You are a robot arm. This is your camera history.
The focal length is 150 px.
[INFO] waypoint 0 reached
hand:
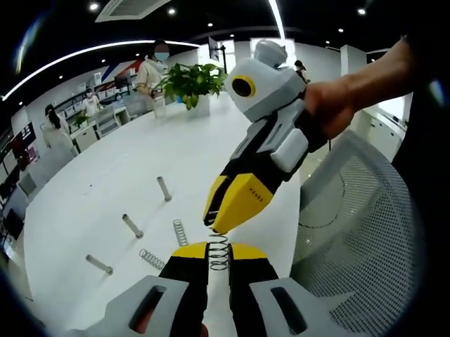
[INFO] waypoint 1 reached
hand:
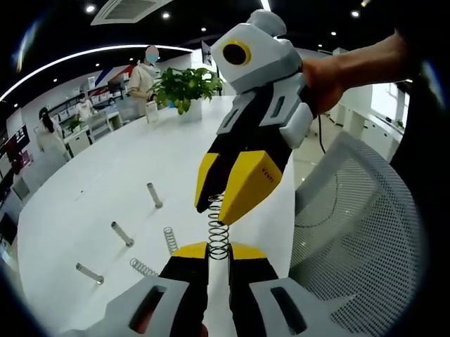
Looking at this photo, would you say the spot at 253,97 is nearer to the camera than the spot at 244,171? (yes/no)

no

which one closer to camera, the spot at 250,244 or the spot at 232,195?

Going with the spot at 232,195.

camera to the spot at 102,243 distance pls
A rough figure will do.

20 cm, roughly.

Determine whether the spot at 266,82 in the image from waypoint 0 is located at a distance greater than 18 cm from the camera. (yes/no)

no

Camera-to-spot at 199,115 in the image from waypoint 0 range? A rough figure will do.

Roughly 78 cm.

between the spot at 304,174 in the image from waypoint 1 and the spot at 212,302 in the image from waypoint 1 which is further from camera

The spot at 304,174 in the image from waypoint 1.

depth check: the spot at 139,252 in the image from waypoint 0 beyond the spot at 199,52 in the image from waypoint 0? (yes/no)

no

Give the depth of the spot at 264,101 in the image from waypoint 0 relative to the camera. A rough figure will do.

About 13 cm from the camera.

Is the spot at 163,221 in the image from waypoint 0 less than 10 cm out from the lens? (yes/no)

no

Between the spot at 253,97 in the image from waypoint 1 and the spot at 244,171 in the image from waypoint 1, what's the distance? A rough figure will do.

roughly 9 cm

